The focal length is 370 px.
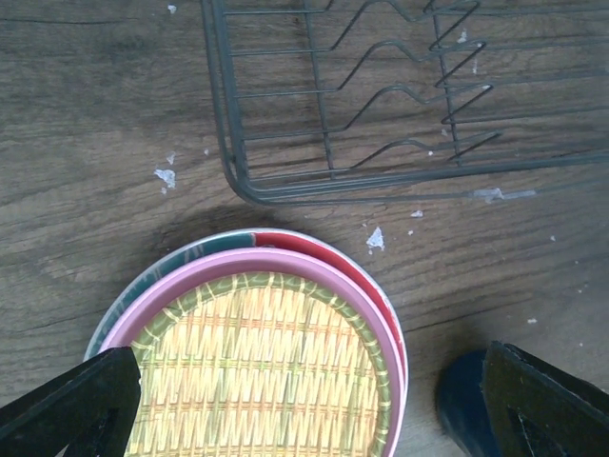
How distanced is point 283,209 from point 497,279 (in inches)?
7.80

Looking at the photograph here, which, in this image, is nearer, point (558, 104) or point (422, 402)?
point (422, 402)

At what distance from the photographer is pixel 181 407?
0.227 meters

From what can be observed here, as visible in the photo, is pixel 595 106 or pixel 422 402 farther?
pixel 595 106

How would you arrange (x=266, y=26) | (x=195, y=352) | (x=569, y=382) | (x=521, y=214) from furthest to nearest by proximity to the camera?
1. (x=521, y=214)
2. (x=266, y=26)
3. (x=195, y=352)
4. (x=569, y=382)

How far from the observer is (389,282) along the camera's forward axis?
29.9 cm

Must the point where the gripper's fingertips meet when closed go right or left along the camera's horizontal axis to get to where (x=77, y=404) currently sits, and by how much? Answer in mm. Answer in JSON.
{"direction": "left", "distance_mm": 45}

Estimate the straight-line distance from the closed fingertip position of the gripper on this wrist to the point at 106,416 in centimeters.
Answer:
4.8

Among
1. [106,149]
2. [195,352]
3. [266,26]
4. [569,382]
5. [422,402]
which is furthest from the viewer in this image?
[422,402]

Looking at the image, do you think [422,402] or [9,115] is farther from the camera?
[422,402]

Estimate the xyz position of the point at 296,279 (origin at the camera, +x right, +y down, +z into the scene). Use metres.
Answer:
(-0.008, 0.030, 0.238)

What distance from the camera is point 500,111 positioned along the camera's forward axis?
332mm

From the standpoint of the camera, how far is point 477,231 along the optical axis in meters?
0.321

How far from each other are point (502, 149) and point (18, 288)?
38.7cm

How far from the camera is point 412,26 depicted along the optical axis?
1.027ft

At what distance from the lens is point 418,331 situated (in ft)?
0.996

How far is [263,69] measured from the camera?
28.0cm

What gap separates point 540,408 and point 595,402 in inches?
0.45

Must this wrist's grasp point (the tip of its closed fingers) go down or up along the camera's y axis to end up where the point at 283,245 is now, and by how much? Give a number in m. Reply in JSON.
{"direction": "up", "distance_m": 0.026}

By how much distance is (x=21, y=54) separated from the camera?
0.240 m

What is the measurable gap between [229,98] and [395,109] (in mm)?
133

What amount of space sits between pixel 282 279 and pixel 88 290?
13.0cm

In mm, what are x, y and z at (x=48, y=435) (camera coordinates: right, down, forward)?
(-45, 35, 63)

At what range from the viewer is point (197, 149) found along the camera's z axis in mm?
266

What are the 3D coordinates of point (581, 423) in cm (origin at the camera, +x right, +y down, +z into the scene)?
(4.5, 3.2, 6.1)

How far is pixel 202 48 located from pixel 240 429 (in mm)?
265

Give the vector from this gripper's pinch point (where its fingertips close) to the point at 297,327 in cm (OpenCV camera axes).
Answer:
(-0.8, 2.9, 15.1)
